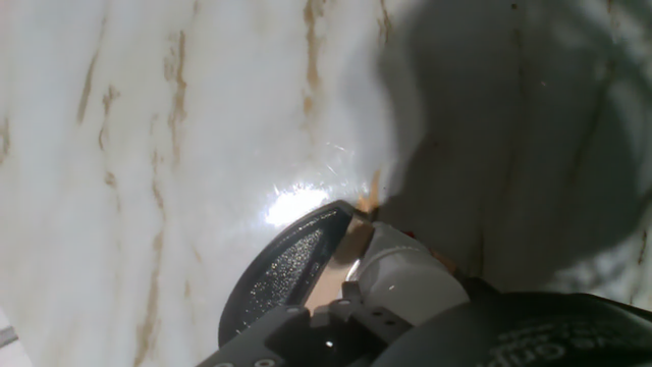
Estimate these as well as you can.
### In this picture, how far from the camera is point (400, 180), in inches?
12.0 inches

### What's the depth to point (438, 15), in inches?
11.8 inches

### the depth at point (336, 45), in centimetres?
30.2 centimetres

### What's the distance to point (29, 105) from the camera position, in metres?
0.310 metres

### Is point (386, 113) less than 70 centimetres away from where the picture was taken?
yep

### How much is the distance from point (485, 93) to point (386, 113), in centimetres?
6.5 centimetres

